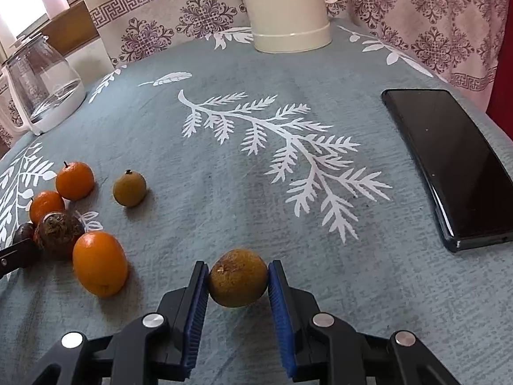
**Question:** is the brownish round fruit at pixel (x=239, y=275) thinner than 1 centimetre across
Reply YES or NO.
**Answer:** NO

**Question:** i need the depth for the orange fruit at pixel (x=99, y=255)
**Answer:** Close to 0.143 metres.

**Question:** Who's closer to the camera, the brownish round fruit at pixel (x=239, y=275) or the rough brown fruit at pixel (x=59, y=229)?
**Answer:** The brownish round fruit, by the look of it.

